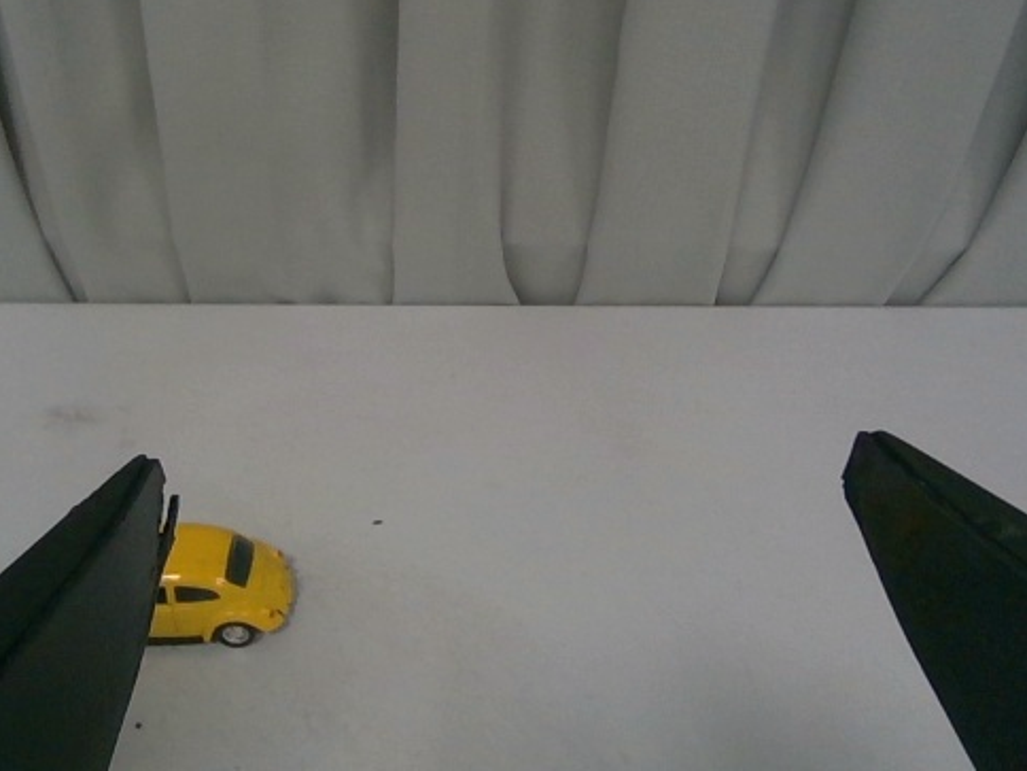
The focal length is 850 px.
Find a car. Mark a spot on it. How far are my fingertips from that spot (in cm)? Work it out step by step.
Where the fingertips would meet: pixel (470, 461), depth ≈ 10.0 cm
Car: pixel (225, 589), depth ≈ 34.8 cm
Ahead = object depth − fingertip depth = 34.8 − 10.0 = 24.8 cm
Right of the fingertips ≈ -8.1 cm
Down from the fingertips ≈ 10.9 cm
Straight-line distance = √(ahead² + right² + down²) = √(24.8² + (-8.1)² + 10.9²) = 28.3 cm
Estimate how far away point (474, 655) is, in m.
0.369
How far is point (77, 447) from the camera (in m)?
0.492
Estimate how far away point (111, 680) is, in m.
0.088
